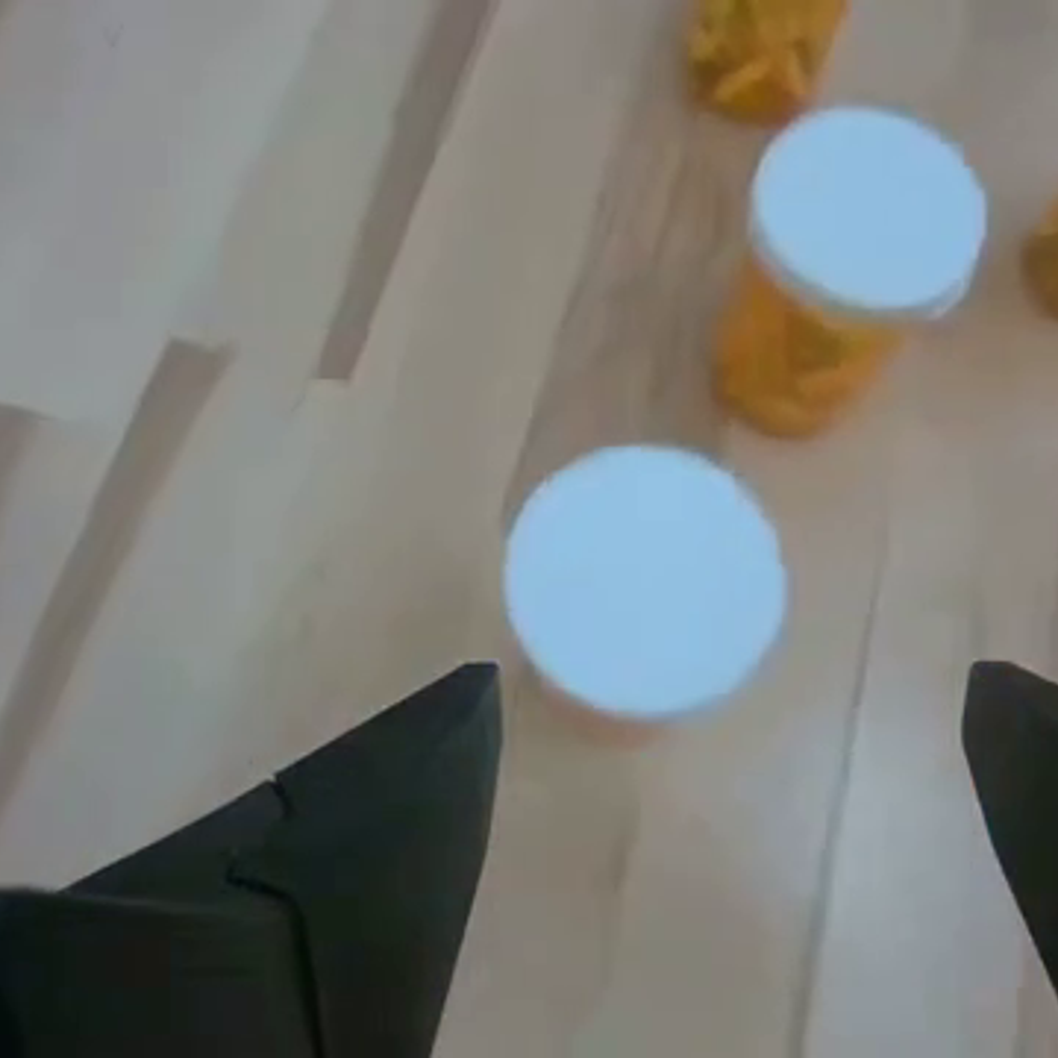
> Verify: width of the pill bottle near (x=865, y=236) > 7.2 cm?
no
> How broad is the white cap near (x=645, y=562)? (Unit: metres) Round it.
approx. 0.04 m
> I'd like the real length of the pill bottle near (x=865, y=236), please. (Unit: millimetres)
approx. 72 mm
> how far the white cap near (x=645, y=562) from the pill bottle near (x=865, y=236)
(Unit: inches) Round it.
approx. 3 in
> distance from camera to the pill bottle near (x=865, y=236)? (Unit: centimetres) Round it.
approx. 18 cm
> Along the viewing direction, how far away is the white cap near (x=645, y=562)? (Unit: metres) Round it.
approx. 0.15 m
